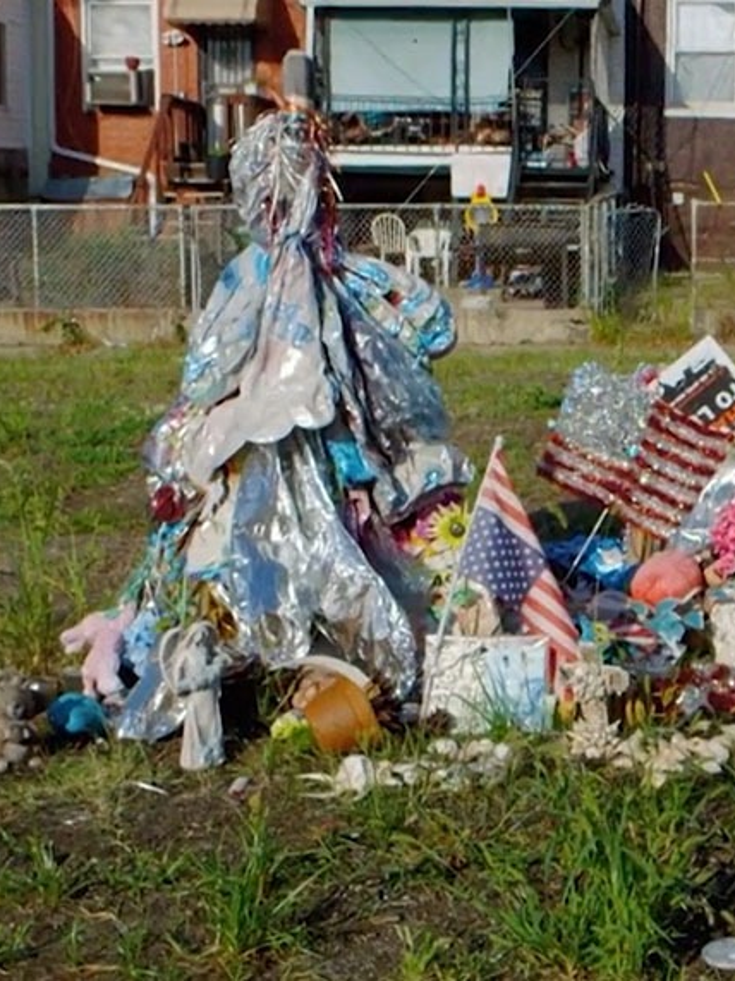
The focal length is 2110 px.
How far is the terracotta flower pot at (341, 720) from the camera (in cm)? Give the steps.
Opposite edges: (328, 682), (358, 749)
Actual span ≈ 19.9 cm
Span in pixels = √((358 − 328)² + (749 − 682)²) = 73 px
Depth = focal length × actual span ÷ span in pixels = 2110 × 19.9 ÷ 73 = 575.2 cm
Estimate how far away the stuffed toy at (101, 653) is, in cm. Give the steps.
Opposite edges: (109, 609), (109, 701)
Actual span ≈ 27.4 cm
Span in pixels = 701 − 609 = 92 px
Depth = focal length × actual span ÷ span in pixels = 2110 × 27.4 ÷ 92 = 628.4 cm
